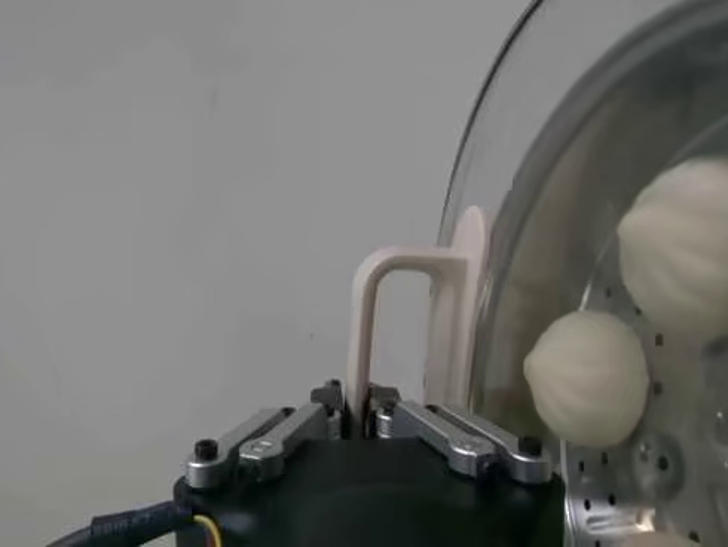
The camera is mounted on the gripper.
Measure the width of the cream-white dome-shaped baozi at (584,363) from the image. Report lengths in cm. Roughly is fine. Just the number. 6
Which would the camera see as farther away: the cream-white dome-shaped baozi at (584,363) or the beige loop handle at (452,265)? cream-white dome-shaped baozi
